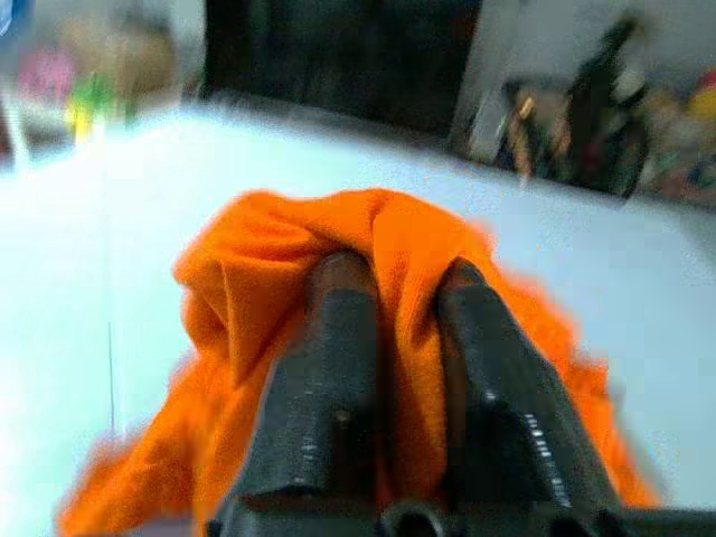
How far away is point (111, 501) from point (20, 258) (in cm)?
30.7

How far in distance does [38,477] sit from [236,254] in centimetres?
20.1

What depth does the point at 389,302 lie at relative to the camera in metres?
0.072

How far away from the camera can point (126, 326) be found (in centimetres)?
31.2

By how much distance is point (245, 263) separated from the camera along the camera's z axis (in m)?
0.092

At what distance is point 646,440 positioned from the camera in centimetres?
29.3

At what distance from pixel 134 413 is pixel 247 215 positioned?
0.199 metres

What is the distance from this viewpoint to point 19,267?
1.151 feet

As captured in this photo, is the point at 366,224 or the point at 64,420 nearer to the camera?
the point at 366,224

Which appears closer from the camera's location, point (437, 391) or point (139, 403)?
point (437, 391)

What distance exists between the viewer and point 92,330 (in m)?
0.303

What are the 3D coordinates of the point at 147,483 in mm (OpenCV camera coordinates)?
(-62, 65, 136)

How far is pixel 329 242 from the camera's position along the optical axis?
9.5 cm

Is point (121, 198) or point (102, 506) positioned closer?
point (102, 506)

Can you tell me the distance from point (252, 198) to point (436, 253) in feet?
0.170

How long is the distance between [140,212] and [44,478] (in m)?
0.296

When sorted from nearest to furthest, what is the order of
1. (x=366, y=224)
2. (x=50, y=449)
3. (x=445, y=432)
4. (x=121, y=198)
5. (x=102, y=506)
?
(x=445, y=432)
(x=366, y=224)
(x=102, y=506)
(x=50, y=449)
(x=121, y=198)

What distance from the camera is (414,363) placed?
0.216ft

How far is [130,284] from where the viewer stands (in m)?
0.353

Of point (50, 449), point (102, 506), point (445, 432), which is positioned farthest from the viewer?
point (50, 449)

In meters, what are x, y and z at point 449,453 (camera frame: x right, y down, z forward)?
(0.013, 0.026, 0.061)

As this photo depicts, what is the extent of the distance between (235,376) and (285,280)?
2.5 cm

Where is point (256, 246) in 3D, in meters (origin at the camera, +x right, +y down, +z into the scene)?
(-0.021, -0.004, 0.098)
